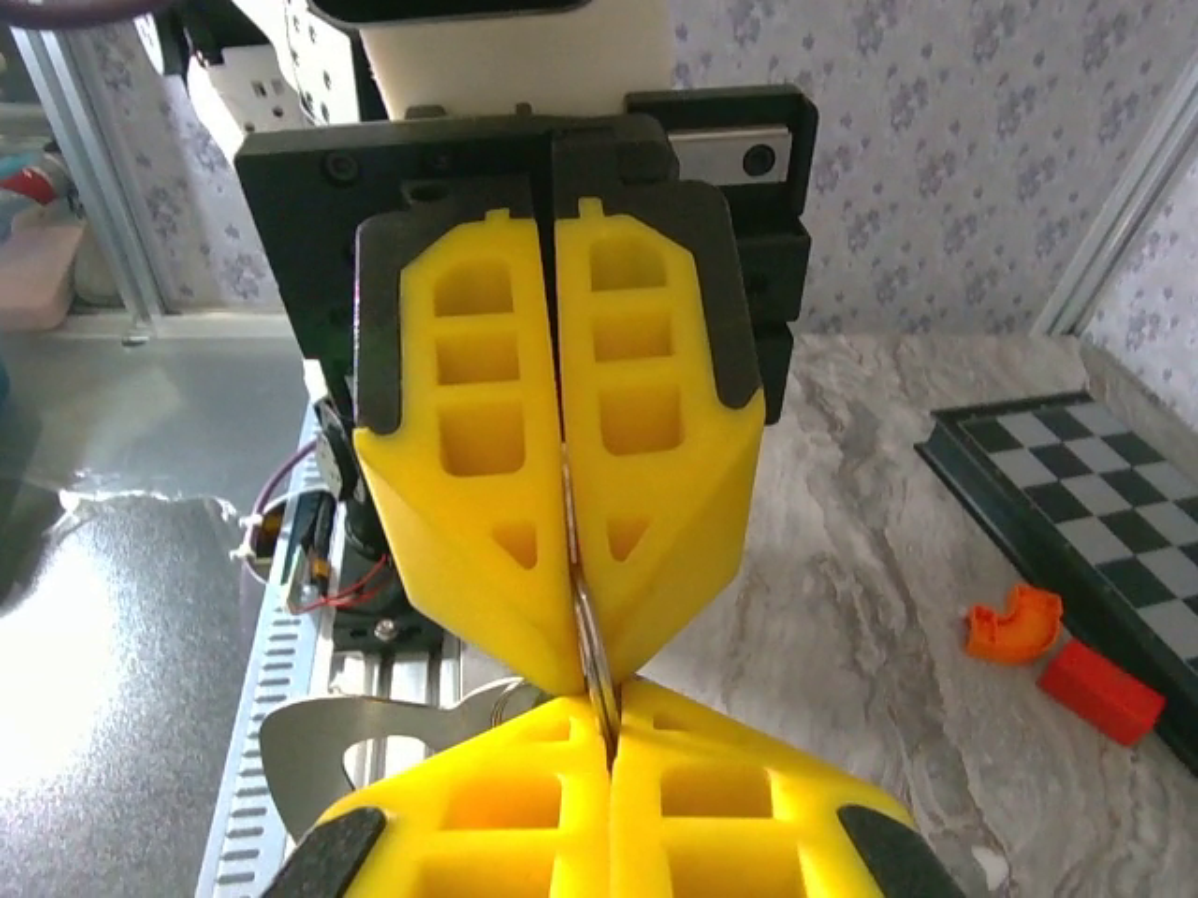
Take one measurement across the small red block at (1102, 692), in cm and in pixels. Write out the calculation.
Physical span ≈ 3.9 cm
Edge pixels: (1085, 718), (1119, 668)
Span in pixels = √((1119 − 1085)² + (718 − 668)²) = 60 px
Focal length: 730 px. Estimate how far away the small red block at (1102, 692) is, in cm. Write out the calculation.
Depth = focal length × physical span ÷ span in pixels = 730 × 3.9 ÷ 60 = 47.5 cm
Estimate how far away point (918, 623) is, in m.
0.52
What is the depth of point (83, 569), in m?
0.49
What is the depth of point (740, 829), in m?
0.06
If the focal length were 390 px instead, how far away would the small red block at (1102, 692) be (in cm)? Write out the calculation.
Depth = focal length × physical span ÷ span in pixels = 390 × 3.9 ÷ 60 = 25.4 cm
